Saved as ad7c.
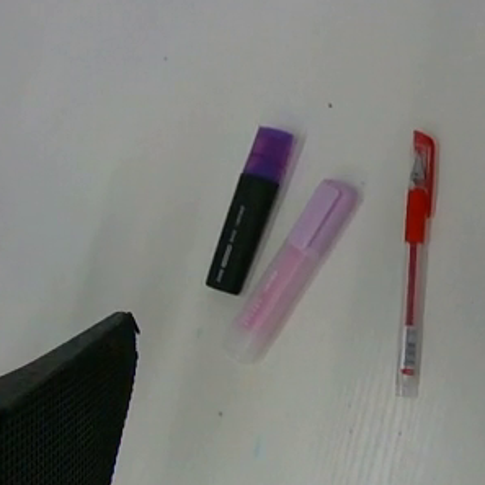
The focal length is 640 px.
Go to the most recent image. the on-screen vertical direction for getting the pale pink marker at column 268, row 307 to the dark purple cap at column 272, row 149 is up
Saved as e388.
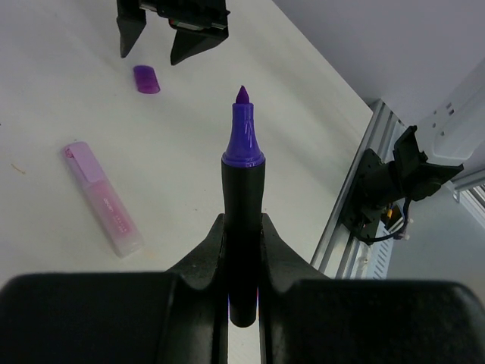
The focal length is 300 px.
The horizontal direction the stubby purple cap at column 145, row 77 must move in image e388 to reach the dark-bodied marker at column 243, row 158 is right.
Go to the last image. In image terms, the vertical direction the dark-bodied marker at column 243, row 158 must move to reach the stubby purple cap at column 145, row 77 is up.
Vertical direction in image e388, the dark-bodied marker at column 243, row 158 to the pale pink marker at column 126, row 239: down.
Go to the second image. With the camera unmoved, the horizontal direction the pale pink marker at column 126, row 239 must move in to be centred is right.
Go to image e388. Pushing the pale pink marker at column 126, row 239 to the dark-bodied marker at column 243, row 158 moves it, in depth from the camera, closer
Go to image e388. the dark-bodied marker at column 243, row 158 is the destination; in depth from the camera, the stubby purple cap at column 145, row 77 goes closer
